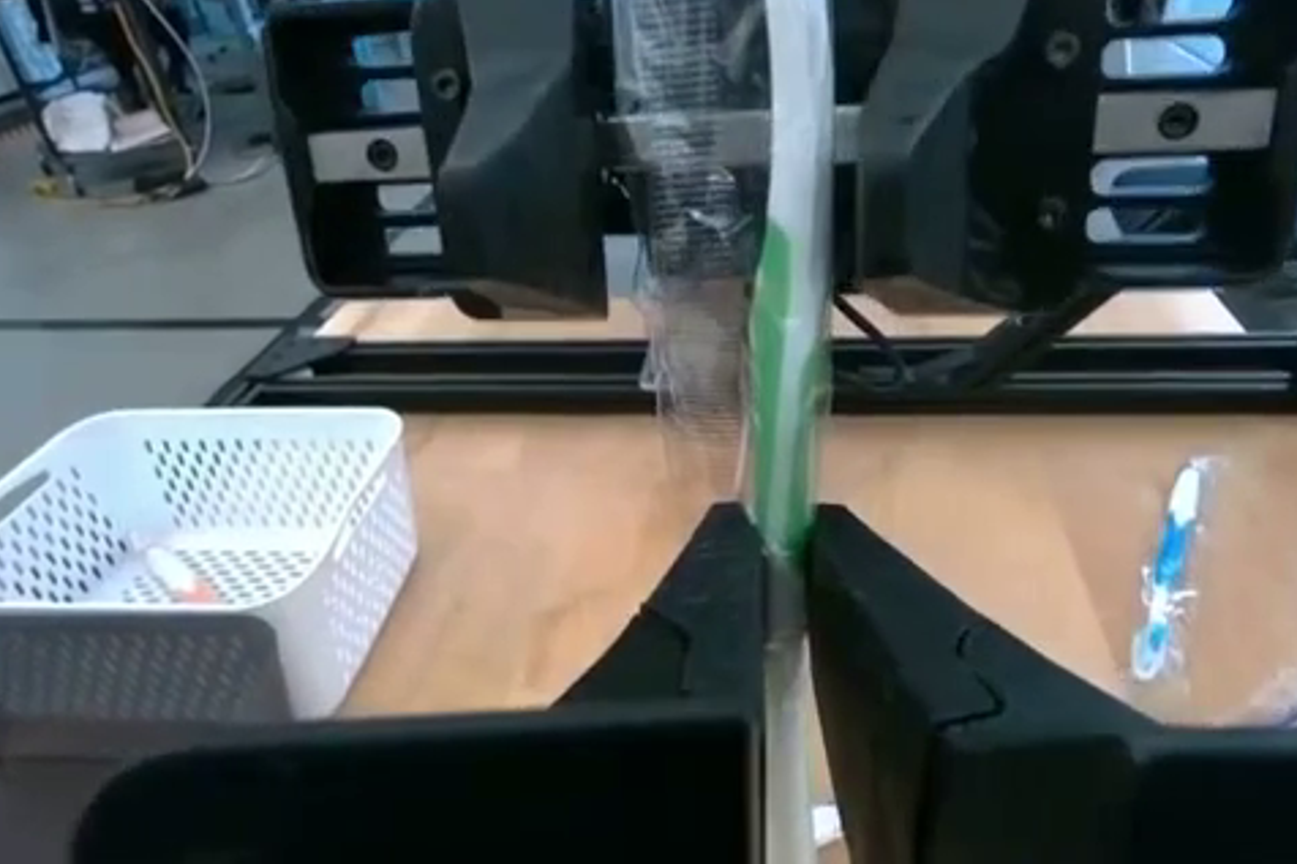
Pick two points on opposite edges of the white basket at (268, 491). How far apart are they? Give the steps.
True size ≈ 20.4 cm
Edge pixels: (10, 473), (404, 580)
Apparent size = √((404 − 10)² + (580 − 473)²) = 408 px
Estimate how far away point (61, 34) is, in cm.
404.7
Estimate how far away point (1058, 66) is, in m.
0.137
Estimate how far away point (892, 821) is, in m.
0.068
